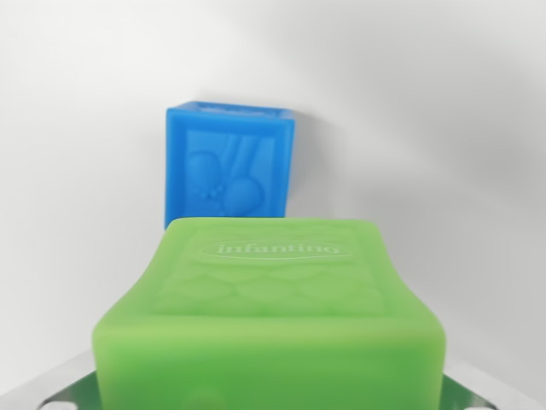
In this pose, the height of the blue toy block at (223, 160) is 0.050 metres.
